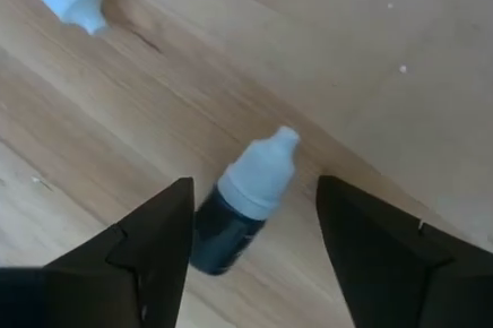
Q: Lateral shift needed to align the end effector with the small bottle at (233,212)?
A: 0.008 meters left
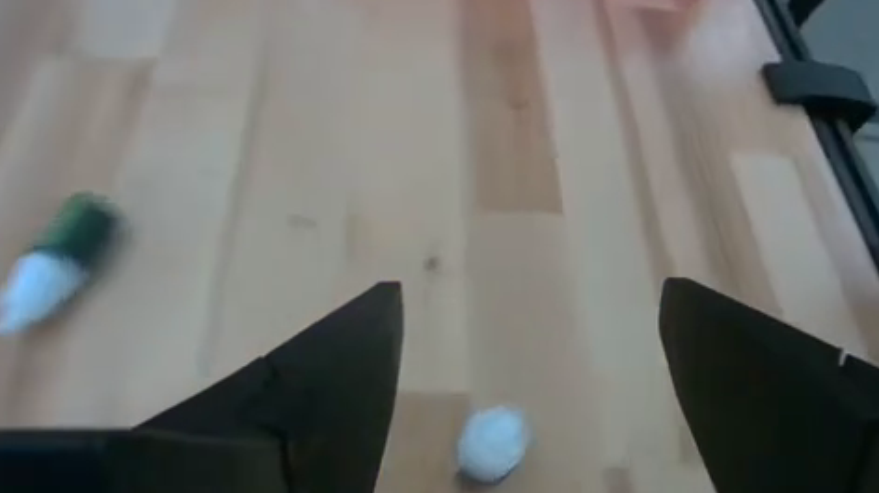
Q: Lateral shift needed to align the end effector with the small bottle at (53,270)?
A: 0.154 meters left
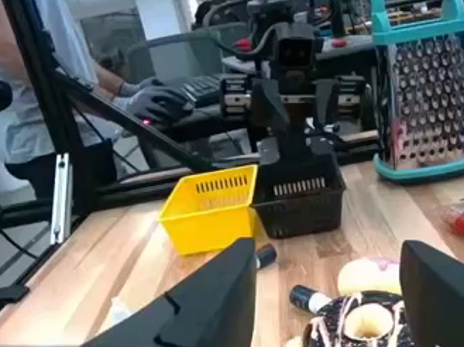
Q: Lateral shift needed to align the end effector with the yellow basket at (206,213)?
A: 0.103 meters left
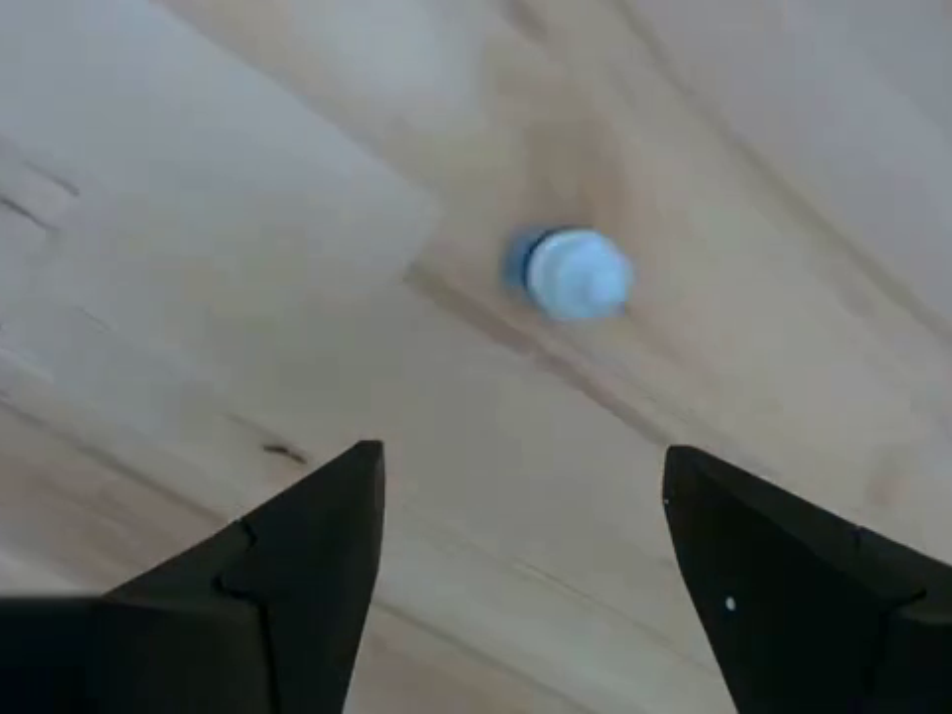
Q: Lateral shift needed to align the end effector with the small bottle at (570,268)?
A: 0.012 meters right
